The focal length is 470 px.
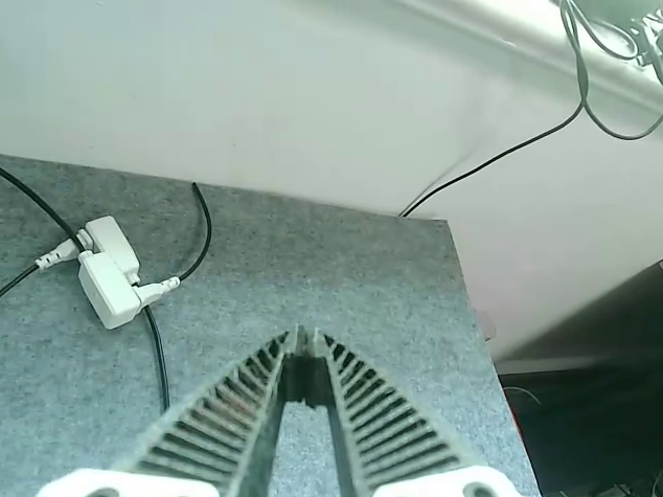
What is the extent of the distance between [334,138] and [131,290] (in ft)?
0.736

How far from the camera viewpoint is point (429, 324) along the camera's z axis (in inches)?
19.56

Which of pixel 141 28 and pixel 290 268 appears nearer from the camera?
pixel 141 28

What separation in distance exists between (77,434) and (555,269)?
73.3cm

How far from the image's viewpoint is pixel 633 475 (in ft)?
3.446

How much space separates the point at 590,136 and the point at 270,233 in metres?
0.361

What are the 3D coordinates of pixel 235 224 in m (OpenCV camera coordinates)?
(-0.092, -0.023, 0.457)

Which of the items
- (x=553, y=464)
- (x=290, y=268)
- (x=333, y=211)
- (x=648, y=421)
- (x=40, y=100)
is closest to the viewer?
(x=40, y=100)

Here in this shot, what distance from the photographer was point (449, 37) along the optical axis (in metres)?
0.370

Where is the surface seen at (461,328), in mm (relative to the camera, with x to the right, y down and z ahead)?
(143, 87, 515)

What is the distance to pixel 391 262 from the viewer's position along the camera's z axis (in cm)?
52.2

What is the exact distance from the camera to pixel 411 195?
549 millimetres

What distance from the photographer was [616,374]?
3.830 feet

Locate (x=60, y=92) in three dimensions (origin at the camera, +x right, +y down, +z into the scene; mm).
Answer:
(-200, -115, 353)

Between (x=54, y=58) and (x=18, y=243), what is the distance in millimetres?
138

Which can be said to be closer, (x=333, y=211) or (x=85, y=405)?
(x=85, y=405)

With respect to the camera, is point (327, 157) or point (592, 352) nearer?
point (327, 157)

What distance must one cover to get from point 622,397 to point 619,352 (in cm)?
16.8

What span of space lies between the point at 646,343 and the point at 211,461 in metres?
1.359

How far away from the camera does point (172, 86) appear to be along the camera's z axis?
36.6cm

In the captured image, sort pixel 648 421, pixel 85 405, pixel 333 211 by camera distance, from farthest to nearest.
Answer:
1. pixel 648 421
2. pixel 333 211
3. pixel 85 405

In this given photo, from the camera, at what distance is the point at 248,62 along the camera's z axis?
0.360 m

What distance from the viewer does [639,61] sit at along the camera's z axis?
400mm
